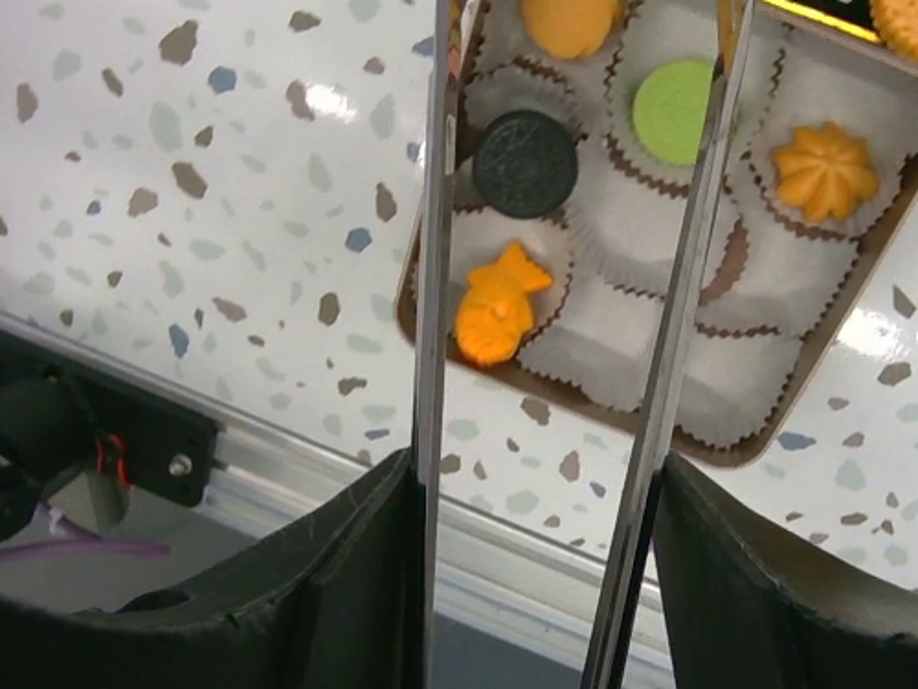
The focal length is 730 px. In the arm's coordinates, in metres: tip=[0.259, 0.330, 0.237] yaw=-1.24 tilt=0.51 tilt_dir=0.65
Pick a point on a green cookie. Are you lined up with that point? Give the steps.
Green cookie: at (676, 105)
Going straight down, the gripper lands at: (617, 251)
Error right in the image ≈ 0.022 m
Error up in the image ≈ 0.064 m
Image right, in the arm's axes = (cos(yaw), sin(yaw)) = (cos(-1.24), sin(-1.24)) = (0.325, -0.946)
Image up, in the arm's axes = (-sin(yaw), cos(yaw)) = (0.946, 0.325)
Move = error right · image right + error up · image up = 0.022 · (0.325, -0.946) + 0.064 · (0.946, 0.325) = (0.068, 0.000) m
Target = tip + move = (0.259, 0.330) + (0.068, 0.000) = (0.327, 0.330) m
Distance to move = √(0.068² + 0.000²) = 0.068 m
Lined up (within 0.02 m)? 0.068 ≥ 0.02, so no
